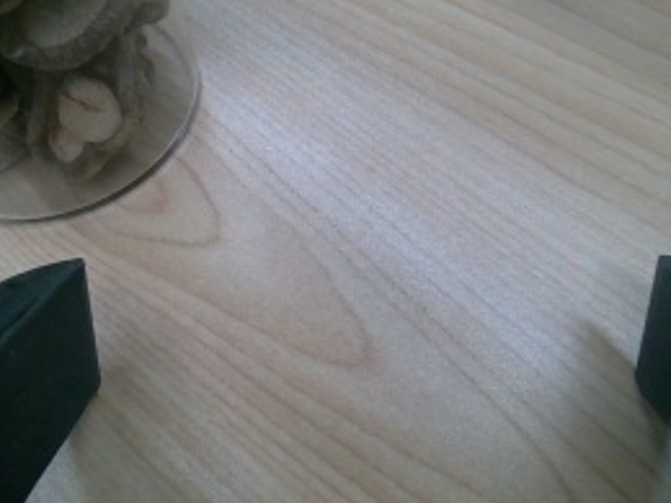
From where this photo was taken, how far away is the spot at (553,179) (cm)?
6.7

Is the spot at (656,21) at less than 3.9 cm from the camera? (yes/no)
No.

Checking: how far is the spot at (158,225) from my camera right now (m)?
0.063

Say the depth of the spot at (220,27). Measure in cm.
7.7

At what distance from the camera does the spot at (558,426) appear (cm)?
5.5

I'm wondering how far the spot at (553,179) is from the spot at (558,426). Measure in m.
0.028

